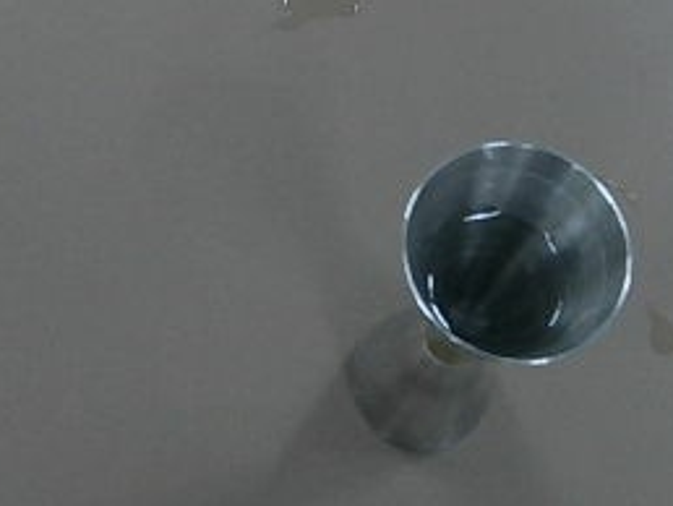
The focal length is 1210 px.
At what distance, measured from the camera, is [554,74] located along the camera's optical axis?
1.262ft

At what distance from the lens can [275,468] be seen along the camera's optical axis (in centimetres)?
33.8

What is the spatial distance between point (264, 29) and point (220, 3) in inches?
0.63

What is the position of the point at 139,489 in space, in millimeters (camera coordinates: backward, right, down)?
(-333, -52, 63)

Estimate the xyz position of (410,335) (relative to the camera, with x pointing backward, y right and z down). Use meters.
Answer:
(-0.341, 0.021, 0.023)

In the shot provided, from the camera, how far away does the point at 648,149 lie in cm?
37.9

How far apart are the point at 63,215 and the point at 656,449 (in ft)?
0.60

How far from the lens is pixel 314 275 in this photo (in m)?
0.36

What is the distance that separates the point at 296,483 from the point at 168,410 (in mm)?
40

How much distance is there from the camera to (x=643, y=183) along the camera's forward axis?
0.38m

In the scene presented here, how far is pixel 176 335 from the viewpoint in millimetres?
347

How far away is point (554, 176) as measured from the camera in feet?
0.83

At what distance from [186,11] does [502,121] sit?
10.4cm

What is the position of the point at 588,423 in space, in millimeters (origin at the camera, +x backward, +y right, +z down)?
(-349, 73, 50)

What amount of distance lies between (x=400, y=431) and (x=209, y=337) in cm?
6.0

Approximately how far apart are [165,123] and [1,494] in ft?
0.37

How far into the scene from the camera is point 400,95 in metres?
0.38

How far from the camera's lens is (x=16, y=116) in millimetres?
363
